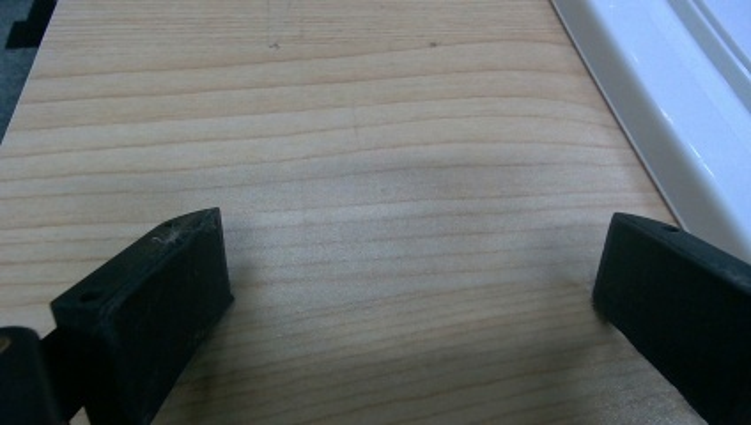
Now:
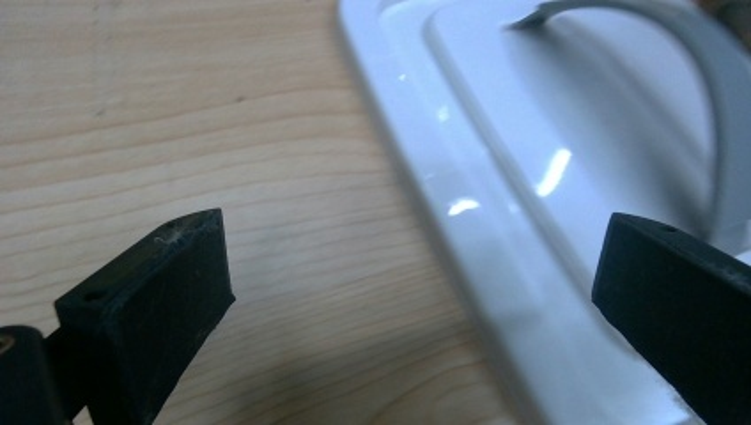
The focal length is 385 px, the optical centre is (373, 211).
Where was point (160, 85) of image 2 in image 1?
[340, 21]
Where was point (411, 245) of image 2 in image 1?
hidden
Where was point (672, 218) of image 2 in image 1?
out of view
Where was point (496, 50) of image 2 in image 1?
out of view
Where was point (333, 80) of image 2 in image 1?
[544, 33]
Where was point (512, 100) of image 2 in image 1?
out of view
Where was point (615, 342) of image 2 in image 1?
out of view
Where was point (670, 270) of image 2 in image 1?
on the gripper
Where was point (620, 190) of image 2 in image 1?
out of view
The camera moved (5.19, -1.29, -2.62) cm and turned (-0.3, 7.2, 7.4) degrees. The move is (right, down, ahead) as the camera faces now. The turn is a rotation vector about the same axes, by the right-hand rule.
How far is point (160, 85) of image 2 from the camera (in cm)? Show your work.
Same point in image 1: (340, 21)
Lens distortion: small
With the camera's turn undone = (340, 21) rotated by (0.3, -7.2, -7.4) degrees = (265, 23)
Parallax in x = 265 − 160 = 105 px
Pixels from centre = 265 − 373 = -108 px
Depth = (focal length × move right − pixels from centre × move ahead) ÷ parallax = (385 × 5.19 − (-108) × (-2.62)) ÷ 105 = (1998.15 − 282.96) ÷ 105 = 1715.19 ÷ 105 = 16.3 cm
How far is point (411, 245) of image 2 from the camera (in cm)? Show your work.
Same point in image 1: hidden, so can't triangulate
Depth by eye ≈ 13.6 cm
